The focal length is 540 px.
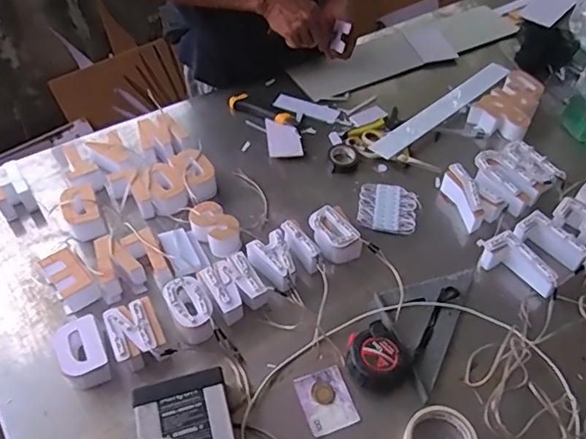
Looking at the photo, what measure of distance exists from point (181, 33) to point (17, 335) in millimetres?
691

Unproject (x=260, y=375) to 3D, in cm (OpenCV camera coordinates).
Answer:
(-4.5, 21.5, 74.7)

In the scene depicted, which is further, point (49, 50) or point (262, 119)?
point (49, 50)

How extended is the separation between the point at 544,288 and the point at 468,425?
0.256m

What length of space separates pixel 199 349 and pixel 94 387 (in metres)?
0.141

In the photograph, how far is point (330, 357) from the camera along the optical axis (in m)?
0.762

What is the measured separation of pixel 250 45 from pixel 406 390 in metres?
0.793

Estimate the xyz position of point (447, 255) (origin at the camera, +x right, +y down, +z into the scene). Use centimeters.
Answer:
(25.4, 5.9, 87.4)

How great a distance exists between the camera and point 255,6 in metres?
0.998

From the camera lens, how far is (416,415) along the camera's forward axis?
2.281 feet

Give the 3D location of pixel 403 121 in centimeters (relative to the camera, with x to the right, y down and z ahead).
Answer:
(22.6, -20.0, 108.8)

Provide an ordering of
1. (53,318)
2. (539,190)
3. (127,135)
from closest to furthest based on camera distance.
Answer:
(53,318), (539,190), (127,135)

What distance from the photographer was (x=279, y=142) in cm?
105.5

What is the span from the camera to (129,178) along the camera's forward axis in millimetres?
936

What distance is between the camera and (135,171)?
941 mm

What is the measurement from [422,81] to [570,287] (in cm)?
56.6

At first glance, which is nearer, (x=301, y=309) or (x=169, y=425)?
(x=169, y=425)

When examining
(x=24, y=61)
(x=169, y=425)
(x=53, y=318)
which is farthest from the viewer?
(x=24, y=61)

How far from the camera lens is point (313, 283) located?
822mm

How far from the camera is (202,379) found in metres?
0.697

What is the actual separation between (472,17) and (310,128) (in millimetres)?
682

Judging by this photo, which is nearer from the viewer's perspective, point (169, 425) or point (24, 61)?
point (169, 425)

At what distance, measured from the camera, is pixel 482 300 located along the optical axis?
0.818 meters
